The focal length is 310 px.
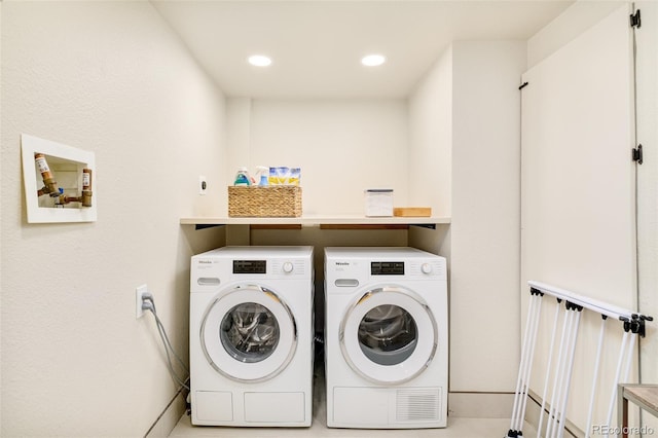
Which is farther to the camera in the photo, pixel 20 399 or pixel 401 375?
pixel 401 375

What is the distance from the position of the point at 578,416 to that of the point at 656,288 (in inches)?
26.9

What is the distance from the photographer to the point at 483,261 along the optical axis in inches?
71.2

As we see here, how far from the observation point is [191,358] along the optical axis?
1.67 m

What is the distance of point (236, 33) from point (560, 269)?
206cm

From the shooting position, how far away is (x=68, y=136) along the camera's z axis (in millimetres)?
1006

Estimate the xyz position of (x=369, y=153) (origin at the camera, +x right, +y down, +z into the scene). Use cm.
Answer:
(36, -57, 275)

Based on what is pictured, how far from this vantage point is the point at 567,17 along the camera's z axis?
1.52 metres

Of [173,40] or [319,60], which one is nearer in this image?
[173,40]

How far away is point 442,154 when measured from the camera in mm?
1944

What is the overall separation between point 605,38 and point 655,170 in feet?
1.90

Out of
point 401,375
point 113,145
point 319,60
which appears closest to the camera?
point 113,145

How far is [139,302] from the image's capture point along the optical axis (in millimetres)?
1387

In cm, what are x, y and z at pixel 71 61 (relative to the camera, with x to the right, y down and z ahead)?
(-84, -51, 102)

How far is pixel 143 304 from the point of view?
4.65 feet

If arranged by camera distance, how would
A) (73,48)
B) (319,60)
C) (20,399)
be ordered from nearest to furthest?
(20,399) → (73,48) → (319,60)

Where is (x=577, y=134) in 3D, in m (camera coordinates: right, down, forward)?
(1.12, -0.38, 1.41)

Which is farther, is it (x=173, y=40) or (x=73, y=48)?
(x=173, y=40)

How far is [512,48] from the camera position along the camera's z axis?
1.81 meters

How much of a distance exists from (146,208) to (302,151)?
1.52 metres

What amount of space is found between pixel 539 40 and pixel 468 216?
1.03 metres

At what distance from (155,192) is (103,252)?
446mm

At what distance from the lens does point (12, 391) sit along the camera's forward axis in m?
0.83
